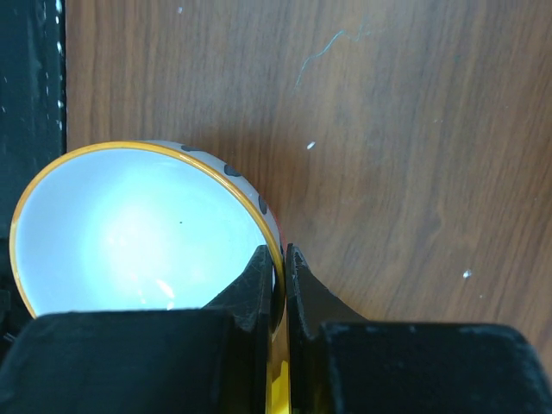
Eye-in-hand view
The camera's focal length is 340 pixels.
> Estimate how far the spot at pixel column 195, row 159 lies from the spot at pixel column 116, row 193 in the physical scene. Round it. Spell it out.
Six centimetres.
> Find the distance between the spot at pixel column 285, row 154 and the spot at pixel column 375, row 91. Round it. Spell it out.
Seven centimetres.
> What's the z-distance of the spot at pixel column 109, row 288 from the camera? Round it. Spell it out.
Sixteen centimetres.
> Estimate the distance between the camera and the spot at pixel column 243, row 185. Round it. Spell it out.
Twelve centimetres.
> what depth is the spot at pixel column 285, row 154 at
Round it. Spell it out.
Twenty-two centimetres.
